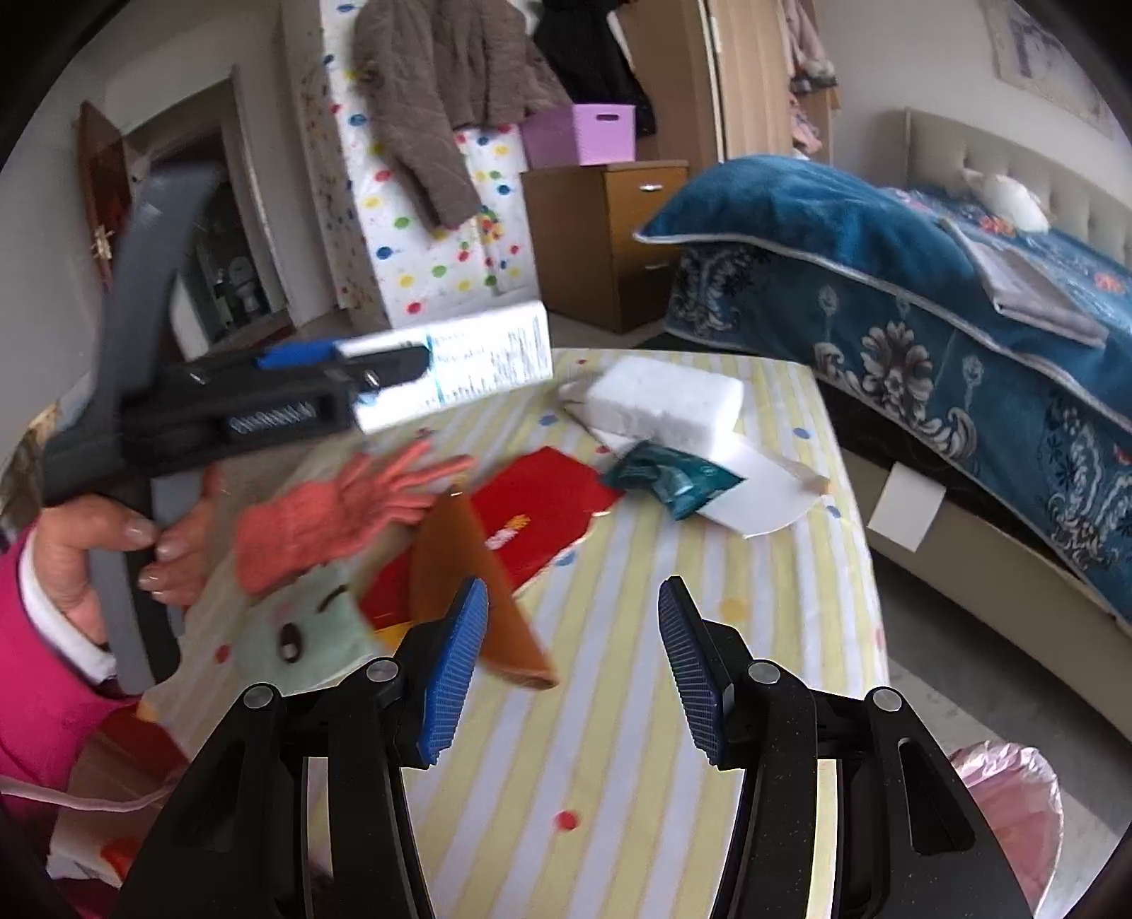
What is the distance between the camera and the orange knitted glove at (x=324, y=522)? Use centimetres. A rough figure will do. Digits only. 27
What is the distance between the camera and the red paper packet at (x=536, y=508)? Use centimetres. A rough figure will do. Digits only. 26
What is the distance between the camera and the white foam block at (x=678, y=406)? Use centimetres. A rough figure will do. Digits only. 28
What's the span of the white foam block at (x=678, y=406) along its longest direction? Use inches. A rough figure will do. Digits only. 4
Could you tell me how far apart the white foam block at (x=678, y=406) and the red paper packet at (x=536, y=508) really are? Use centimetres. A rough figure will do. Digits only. 12
